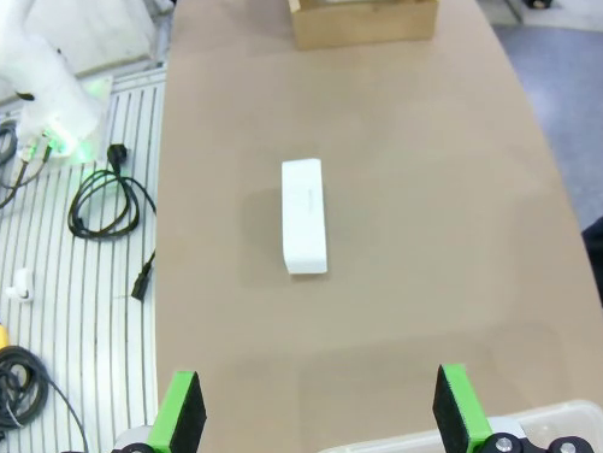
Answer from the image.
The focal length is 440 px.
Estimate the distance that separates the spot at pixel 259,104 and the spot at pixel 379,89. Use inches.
About 7.5 in.

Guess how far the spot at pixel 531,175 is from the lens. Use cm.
About 58.3 cm.

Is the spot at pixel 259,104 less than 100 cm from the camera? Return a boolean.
True

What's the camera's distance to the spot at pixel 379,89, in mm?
About 666 mm.

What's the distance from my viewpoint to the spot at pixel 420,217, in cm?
About 57.0 cm.

